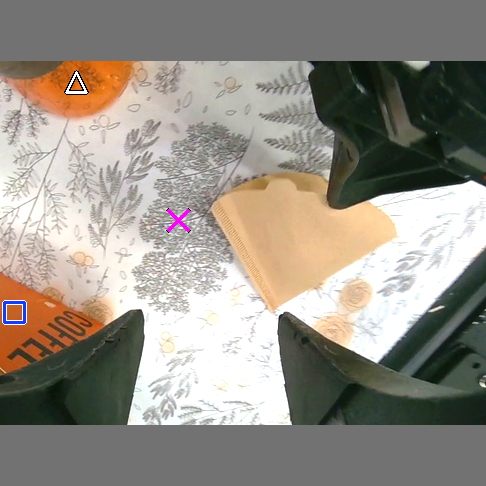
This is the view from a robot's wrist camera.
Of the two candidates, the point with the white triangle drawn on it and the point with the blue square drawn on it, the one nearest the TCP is the point with the blue square drawn on it.
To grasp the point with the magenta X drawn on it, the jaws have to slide left.
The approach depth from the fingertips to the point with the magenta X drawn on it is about 0.126 meters.
